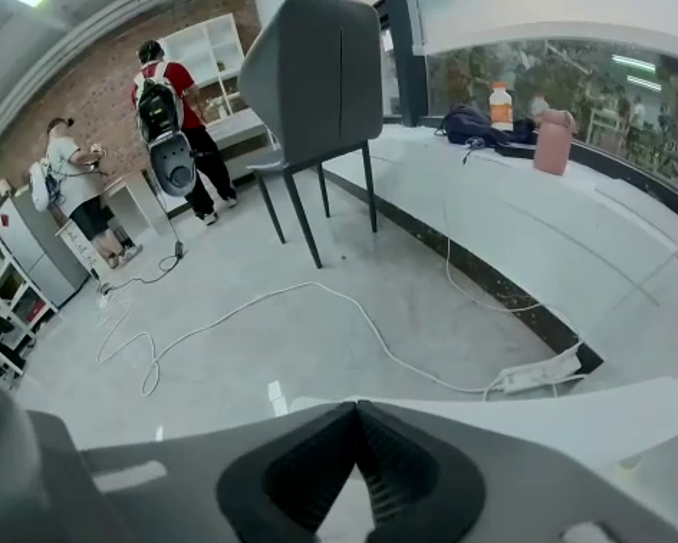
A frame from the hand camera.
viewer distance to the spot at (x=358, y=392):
47.6 centimetres
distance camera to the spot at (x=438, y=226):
73.9 centimetres
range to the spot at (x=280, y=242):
116.1 centimetres
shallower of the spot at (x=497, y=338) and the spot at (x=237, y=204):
the spot at (x=497, y=338)
